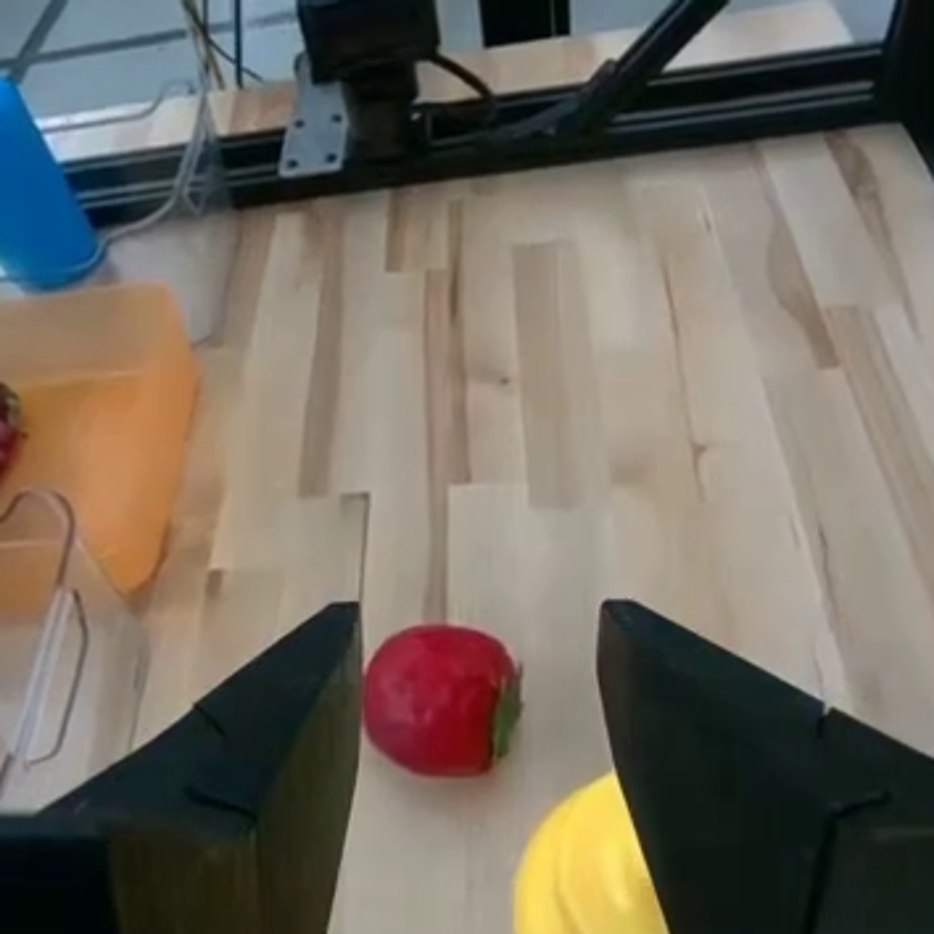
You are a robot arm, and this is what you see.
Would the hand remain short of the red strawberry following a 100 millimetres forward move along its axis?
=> yes
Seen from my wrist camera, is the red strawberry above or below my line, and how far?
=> It's 145 millimetres down.
